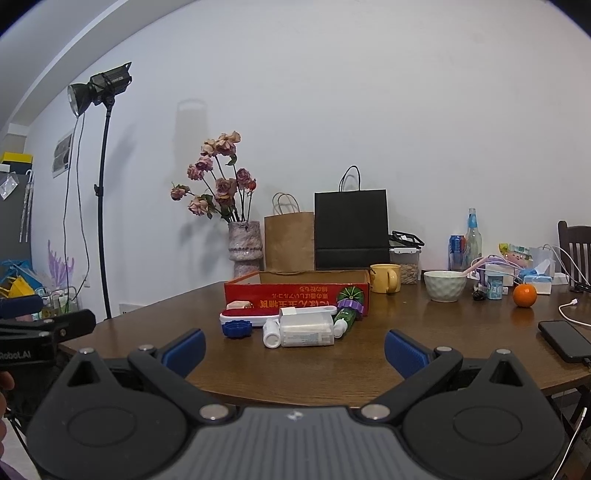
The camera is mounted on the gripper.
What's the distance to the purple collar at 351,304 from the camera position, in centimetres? 52.1 centimetres.
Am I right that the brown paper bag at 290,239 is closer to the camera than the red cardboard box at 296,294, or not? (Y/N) N.
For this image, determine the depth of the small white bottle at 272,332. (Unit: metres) 0.418 metres.
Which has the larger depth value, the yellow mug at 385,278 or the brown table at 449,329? The yellow mug.
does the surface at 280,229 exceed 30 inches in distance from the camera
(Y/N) Y.
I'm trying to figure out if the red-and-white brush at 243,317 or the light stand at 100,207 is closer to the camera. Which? The red-and-white brush.
